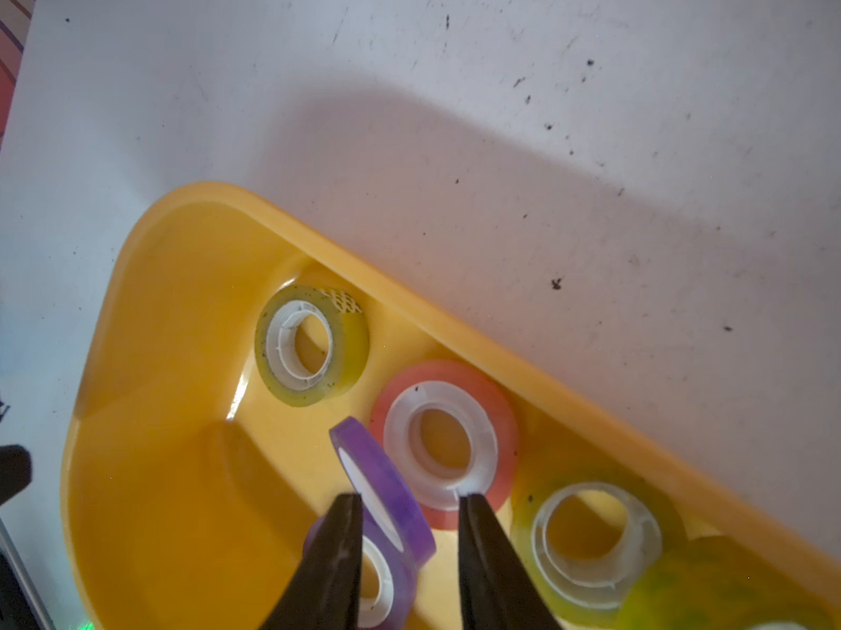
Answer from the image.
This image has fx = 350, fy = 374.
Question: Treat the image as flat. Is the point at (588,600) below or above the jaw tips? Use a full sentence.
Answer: In the image, the point at (588,600) is below the jaw tips.

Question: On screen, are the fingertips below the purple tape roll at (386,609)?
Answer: No.

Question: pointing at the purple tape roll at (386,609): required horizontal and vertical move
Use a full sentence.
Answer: The gripper is lined up with the purple tape roll at (386,609) once it moves 1.4 cm left and 7.9 cm down.

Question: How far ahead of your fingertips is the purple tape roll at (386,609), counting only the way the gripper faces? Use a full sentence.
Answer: Ignoring sideways offset, the purple tape roll at (386,609) is ahead of the fingertips along the gripper's pointing direction by 1.7 cm.

